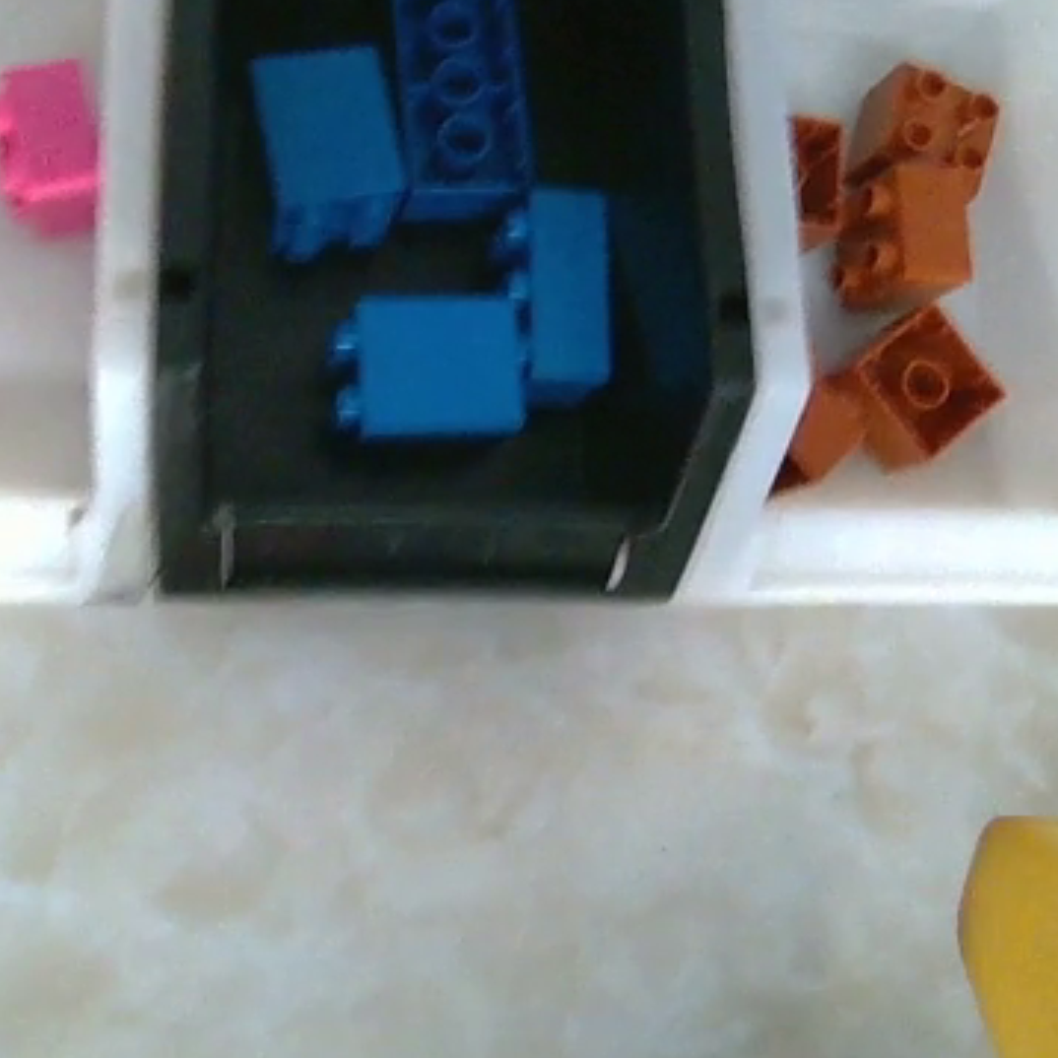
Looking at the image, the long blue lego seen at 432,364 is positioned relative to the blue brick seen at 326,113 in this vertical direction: down.
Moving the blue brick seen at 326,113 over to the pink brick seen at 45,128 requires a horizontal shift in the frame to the left.
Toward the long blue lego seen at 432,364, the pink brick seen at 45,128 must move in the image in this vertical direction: down.
